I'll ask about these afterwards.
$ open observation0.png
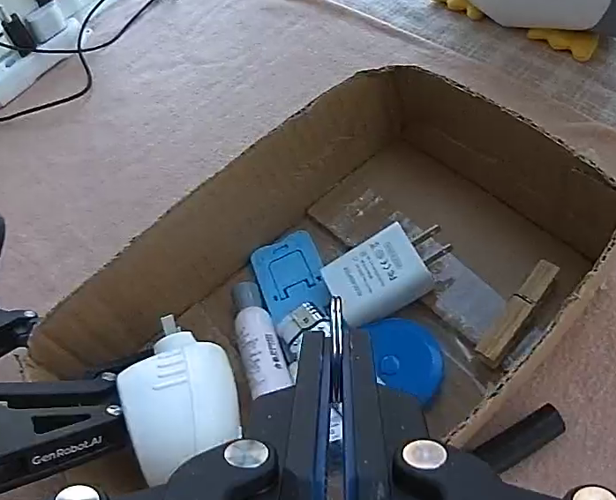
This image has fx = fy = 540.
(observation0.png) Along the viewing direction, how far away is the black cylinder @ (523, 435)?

about 21.6 cm

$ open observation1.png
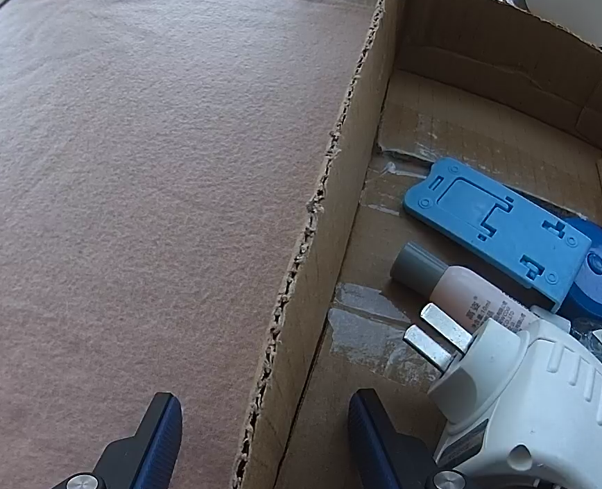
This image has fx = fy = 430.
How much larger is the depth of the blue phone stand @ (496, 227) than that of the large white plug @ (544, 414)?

about 8.3 cm

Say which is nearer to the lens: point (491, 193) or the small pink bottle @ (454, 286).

the small pink bottle @ (454, 286)

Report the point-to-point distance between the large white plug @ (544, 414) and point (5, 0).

about 51.7 cm

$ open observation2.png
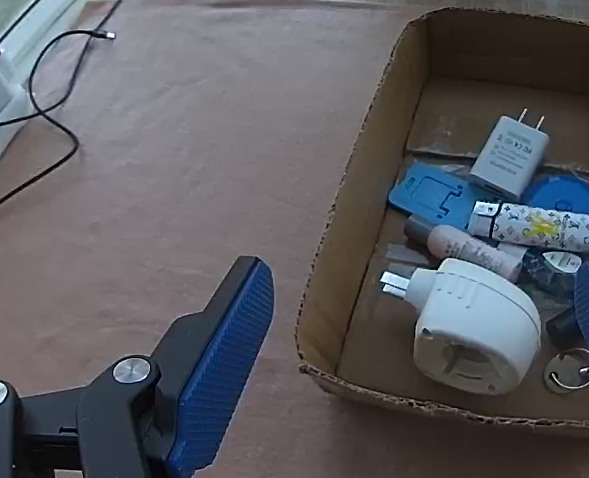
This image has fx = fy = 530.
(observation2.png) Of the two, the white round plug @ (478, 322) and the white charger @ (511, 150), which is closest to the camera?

the white round plug

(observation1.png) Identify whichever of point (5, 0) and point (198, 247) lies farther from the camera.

point (5, 0)

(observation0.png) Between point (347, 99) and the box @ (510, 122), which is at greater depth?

point (347, 99)

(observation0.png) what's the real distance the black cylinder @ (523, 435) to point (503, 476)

about 2.2 cm

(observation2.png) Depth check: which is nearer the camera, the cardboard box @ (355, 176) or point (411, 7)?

the cardboard box @ (355, 176)

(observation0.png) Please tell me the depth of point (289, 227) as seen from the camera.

about 32.2 cm

